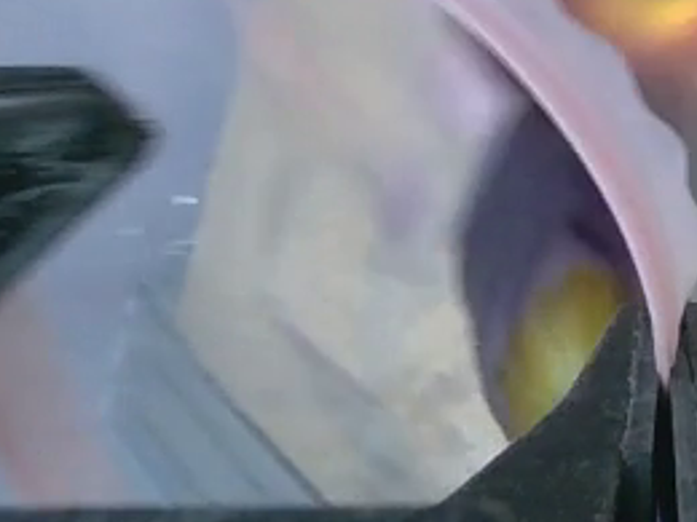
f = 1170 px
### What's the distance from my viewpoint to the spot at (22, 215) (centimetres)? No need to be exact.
18 cm.

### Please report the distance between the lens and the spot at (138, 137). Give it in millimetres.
179 mm.

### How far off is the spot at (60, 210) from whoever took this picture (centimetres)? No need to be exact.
18 cm.

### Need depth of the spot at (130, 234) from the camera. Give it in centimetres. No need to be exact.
64 cm.

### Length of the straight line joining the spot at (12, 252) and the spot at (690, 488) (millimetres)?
118 mm.

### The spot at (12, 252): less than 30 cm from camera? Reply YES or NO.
YES.

